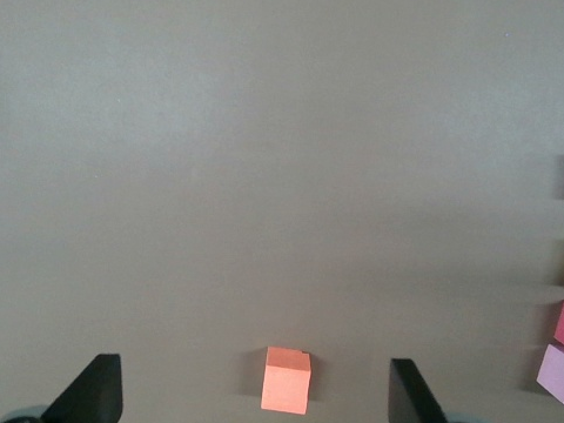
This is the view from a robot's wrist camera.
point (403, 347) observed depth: 26 in
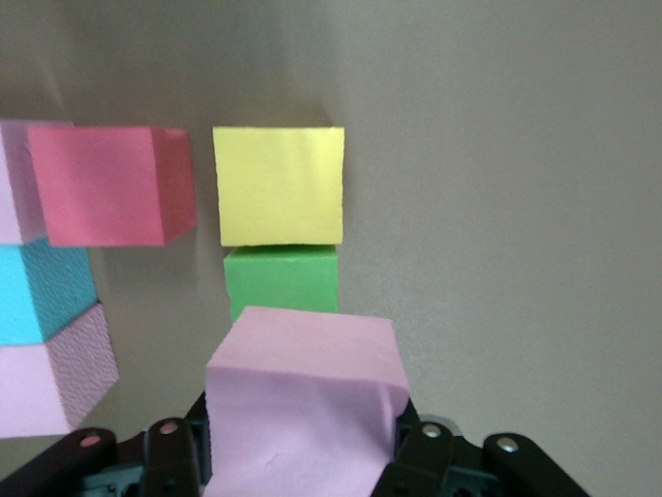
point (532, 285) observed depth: 11 in
